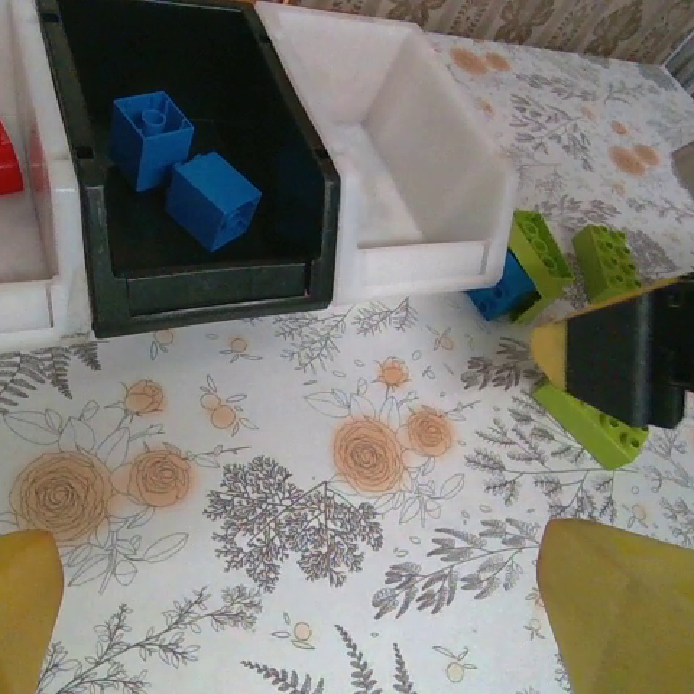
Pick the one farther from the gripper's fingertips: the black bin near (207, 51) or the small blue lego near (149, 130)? The black bin.
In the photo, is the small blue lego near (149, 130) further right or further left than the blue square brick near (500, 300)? Left.
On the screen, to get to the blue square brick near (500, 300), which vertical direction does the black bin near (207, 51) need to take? Down.
